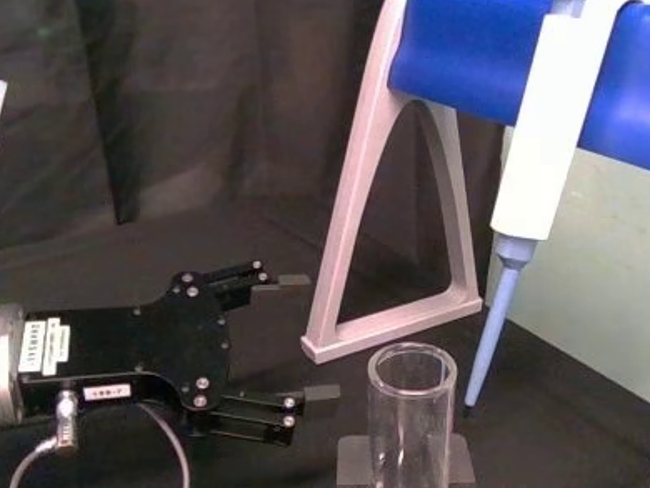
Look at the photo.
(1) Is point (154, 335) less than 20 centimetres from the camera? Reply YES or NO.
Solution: NO
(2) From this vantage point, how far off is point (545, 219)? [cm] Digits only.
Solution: 30.9
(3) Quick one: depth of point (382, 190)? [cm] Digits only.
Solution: 87.3
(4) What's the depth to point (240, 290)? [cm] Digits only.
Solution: 36.8
